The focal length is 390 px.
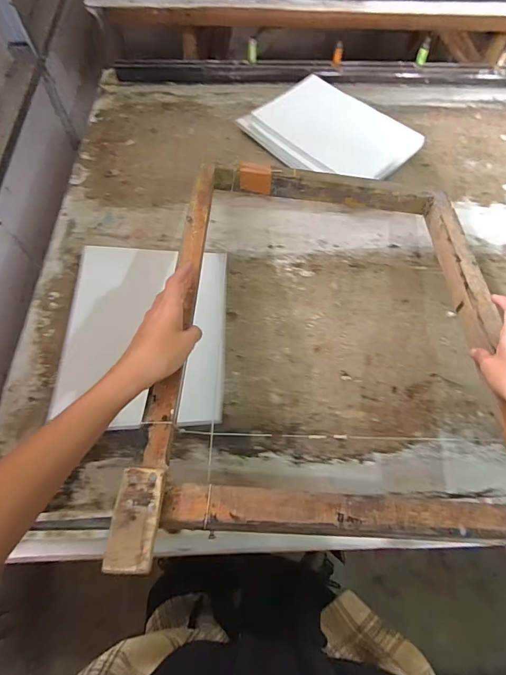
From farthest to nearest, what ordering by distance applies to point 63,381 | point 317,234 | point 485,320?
1. point 317,234
2. point 63,381
3. point 485,320

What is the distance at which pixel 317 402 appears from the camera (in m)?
0.533

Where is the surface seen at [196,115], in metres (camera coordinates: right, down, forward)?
(-0.117, -0.469, 0.788)

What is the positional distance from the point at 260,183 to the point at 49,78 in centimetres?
115.8

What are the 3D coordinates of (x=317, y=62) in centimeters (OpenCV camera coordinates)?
(14.3, -61.0, 81.4)

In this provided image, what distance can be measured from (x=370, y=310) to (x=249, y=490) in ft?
1.195

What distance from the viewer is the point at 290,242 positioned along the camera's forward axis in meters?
0.651

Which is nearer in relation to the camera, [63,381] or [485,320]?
[485,320]

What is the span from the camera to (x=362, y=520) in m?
0.333

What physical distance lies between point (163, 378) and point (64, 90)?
1509mm

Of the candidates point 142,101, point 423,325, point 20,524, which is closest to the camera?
point 20,524

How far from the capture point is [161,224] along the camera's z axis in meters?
0.660

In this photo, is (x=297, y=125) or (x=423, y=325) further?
(x=297, y=125)

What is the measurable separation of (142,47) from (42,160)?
1.268 metres

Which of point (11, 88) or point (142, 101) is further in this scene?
point (11, 88)

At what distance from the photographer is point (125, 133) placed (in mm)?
760

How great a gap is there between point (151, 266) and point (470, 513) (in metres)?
0.512

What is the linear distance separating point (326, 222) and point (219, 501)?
0.499m

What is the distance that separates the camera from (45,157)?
1.208 meters

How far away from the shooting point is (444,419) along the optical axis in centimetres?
53.0

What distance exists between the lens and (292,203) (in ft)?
2.214

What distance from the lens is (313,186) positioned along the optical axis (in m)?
0.603

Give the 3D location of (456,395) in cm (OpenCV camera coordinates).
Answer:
(28.4, 7.9, 54.5)
